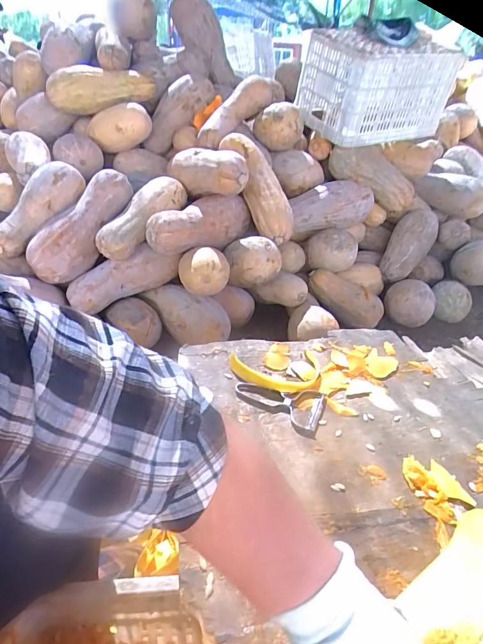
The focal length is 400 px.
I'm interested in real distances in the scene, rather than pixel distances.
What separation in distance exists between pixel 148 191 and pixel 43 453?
116.1cm

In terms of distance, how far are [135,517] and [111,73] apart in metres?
1.58

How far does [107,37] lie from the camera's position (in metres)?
1.49

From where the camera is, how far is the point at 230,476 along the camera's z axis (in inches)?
10.02

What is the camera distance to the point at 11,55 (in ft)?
5.57

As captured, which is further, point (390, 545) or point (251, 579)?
point (390, 545)

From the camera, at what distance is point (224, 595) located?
42.8 cm

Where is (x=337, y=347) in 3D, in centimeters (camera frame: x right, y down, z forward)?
(19.9, 5.3, 83.1)

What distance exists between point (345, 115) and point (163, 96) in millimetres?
710

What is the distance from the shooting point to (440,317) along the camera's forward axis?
4.949 ft

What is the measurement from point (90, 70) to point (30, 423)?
1581 millimetres

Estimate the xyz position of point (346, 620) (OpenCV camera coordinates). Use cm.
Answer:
(6.6, 18.8, 25.3)

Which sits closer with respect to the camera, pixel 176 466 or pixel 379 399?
pixel 176 466

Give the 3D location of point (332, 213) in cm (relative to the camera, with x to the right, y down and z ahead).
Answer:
(34.2, -40.7, 150.9)

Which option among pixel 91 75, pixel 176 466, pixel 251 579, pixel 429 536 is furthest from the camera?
pixel 91 75

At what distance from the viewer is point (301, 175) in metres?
1.60

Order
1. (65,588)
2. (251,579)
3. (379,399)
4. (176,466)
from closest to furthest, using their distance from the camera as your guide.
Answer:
(176,466) → (251,579) → (65,588) → (379,399)

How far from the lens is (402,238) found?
1.63 metres

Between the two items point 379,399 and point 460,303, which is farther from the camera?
point 460,303

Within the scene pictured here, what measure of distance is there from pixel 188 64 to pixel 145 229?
3.492 feet

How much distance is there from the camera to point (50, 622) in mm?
448

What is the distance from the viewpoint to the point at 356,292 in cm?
144.6

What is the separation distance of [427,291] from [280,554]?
1386 millimetres
